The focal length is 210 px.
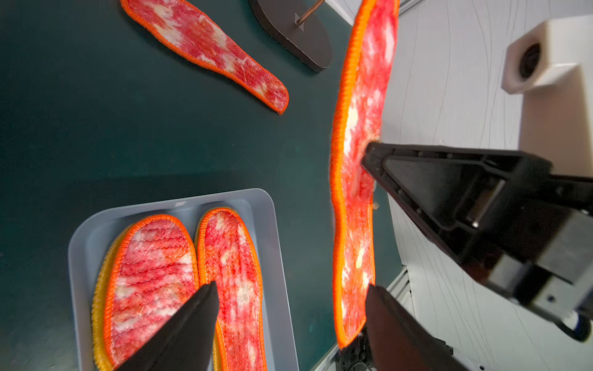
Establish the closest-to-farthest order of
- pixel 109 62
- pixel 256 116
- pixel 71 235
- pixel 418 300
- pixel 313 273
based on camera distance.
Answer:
pixel 71 235
pixel 109 62
pixel 256 116
pixel 313 273
pixel 418 300

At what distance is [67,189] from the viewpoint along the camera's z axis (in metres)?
0.174

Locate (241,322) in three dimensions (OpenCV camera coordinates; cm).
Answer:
(-6.0, 15.4, 23.9)

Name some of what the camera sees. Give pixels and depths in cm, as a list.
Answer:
- grey-blue storage box (269, 225): 27.4 cm

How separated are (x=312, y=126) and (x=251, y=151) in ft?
0.536

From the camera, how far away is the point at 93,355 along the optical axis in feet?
0.531

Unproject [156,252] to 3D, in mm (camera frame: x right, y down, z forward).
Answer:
(-124, 62, 188)

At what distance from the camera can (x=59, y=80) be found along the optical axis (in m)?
0.180

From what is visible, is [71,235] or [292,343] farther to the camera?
[292,343]

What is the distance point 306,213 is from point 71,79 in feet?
1.051

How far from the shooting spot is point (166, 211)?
21.7 cm

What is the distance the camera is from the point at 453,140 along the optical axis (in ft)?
1.827

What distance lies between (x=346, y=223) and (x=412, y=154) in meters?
0.062

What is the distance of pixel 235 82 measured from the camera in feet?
1.008

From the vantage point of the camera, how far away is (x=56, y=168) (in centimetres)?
17.1

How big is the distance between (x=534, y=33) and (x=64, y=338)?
1.216 ft

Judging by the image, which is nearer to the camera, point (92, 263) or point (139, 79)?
point (92, 263)

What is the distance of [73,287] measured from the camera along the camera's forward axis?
0.140 m
